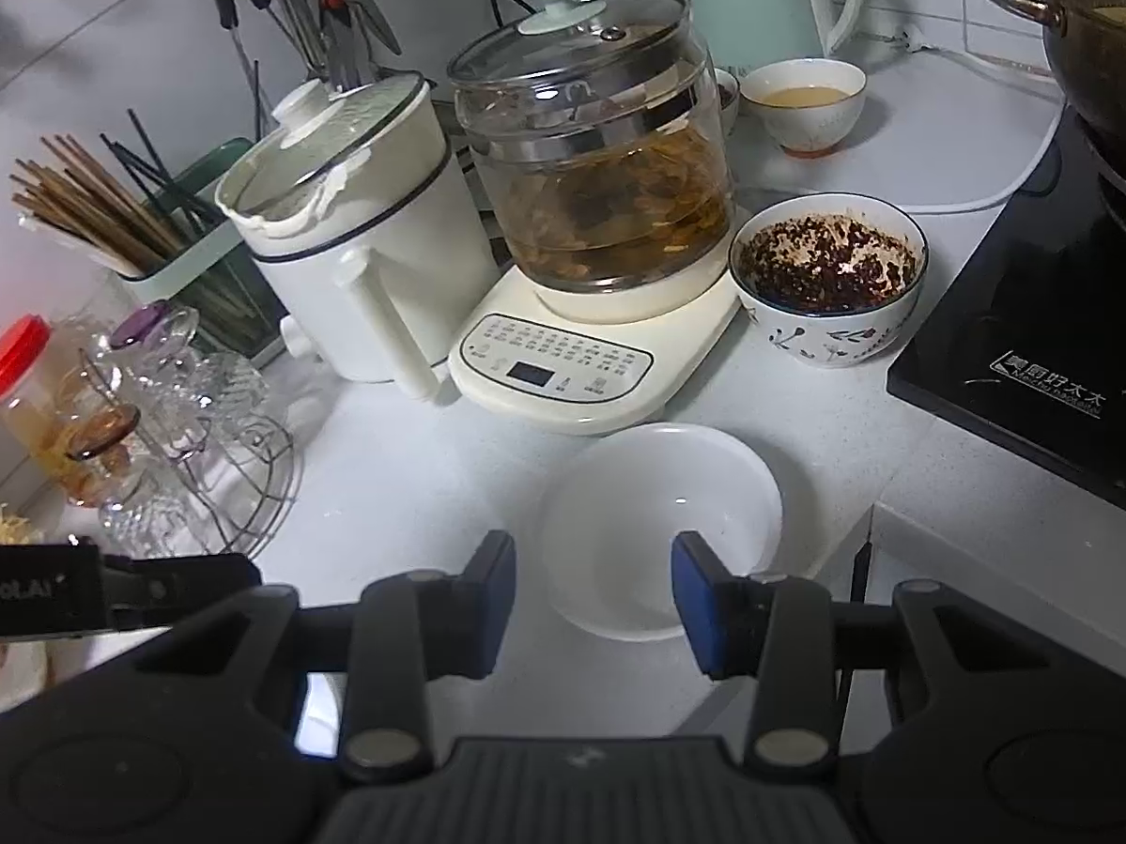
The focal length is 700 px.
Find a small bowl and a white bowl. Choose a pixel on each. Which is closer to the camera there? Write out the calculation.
Small bowl: pixel (805, 132), depth ~ 55.4 cm
White bowl: pixel (612, 514), depth ~ 36.7 cm
Comparison: 36.7 < 55.4
Answer: white bowl
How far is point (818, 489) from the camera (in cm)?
35.9
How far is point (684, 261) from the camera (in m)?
0.417
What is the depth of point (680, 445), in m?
0.354
